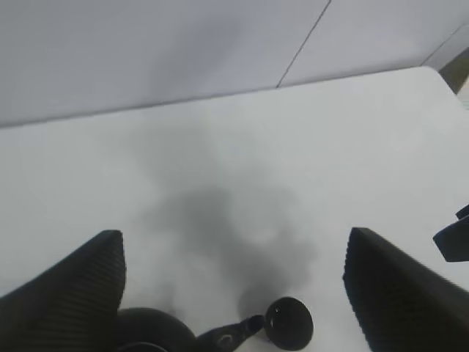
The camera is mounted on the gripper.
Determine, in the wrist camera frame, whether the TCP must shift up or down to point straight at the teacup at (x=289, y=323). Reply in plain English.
Down, as the camera sees it.

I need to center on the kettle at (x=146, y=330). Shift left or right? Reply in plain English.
Left, as far as I can tell.

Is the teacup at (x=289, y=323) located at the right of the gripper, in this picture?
Yes

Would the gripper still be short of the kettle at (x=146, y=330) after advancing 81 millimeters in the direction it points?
Yes

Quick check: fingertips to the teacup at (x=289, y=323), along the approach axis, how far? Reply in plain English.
The teacup at (x=289, y=323): 207 millimeters.

